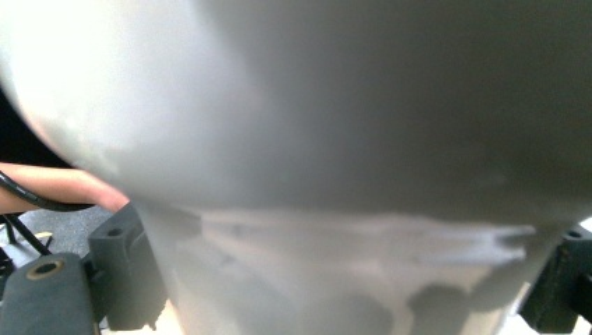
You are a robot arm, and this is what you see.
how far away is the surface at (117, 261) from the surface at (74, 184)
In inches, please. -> Approximately 14.9 in.
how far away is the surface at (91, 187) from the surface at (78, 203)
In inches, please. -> Approximately 1.3 in.
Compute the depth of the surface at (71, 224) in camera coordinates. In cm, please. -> Approximately 141.9 cm.
